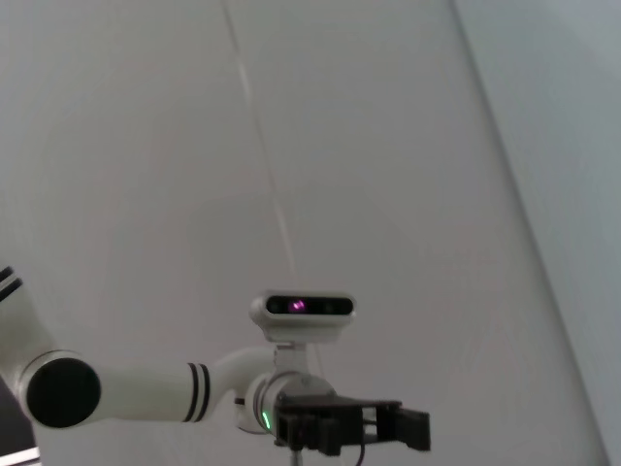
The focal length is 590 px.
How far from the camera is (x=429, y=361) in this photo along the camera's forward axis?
898mm

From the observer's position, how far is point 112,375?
21.14 inches

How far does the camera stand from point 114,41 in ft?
2.877

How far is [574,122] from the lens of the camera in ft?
2.639

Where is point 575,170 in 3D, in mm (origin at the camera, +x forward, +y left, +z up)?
(827, -361, 89)

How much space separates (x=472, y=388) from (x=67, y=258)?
620 millimetres

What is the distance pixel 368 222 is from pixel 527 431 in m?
0.401

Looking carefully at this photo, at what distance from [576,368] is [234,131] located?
644 millimetres

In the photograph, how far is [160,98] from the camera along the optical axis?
2.877 ft

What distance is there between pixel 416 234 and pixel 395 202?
61mm

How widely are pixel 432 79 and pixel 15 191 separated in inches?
25.93

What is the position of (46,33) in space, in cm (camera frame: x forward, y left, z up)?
(85.8, 39.2, 29.1)

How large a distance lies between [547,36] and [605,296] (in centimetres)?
36.9

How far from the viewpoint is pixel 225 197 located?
87.3cm

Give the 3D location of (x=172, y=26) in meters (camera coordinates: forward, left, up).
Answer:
(0.900, 0.220, 0.316)

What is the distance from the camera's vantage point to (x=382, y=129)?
947 millimetres

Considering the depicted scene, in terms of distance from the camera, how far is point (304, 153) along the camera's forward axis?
2.993ft

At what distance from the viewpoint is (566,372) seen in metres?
0.933

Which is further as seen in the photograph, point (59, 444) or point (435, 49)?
point (435, 49)
